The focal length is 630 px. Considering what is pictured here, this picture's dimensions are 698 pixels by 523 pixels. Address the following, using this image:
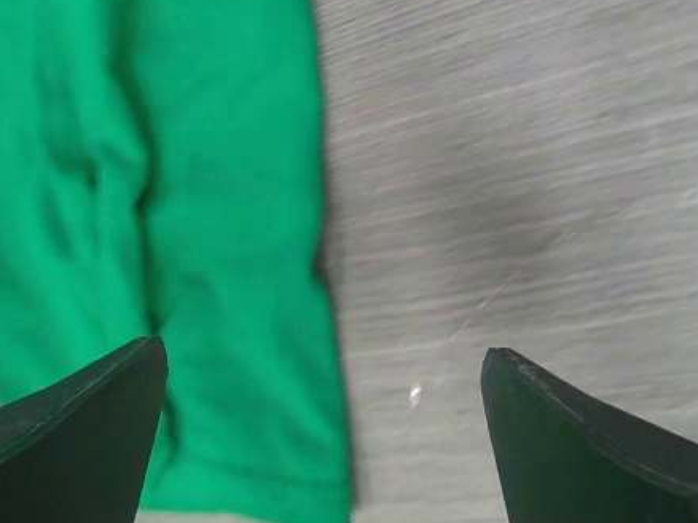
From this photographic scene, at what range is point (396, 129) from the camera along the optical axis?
230 millimetres

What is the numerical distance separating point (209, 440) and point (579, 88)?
0.642 ft

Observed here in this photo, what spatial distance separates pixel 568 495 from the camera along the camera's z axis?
9.6 centimetres

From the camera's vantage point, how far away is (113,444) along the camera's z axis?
0.11 metres

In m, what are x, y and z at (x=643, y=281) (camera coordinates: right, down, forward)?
(0.099, 0.007, 0.212)

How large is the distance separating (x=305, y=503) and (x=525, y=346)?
11.0 cm

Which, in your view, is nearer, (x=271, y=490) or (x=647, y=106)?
(x=647, y=106)

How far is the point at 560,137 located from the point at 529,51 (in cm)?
3.0

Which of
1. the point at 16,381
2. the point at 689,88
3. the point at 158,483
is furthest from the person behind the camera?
the point at 16,381

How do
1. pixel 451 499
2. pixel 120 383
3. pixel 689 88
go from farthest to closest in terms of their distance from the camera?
pixel 451 499 > pixel 689 88 > pixel 120 383

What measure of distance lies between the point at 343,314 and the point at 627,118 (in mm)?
123

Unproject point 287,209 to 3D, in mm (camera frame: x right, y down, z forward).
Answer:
(-24, -20, 240)

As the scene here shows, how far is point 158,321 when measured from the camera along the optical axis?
0.863 ft

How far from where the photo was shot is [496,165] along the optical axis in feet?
0.73

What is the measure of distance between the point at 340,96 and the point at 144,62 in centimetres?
8.3

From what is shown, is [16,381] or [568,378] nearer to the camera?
[568,378]

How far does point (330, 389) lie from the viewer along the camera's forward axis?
9.81 inches

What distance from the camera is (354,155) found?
237 mm

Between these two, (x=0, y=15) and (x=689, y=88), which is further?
(x=0, y=15)

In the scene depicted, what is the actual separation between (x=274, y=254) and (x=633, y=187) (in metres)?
0.13

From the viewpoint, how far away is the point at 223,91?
0.795ft

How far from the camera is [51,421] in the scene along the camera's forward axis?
0.09 metres

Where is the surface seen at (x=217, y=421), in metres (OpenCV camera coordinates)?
(-0.055, 0.068, 0.259)
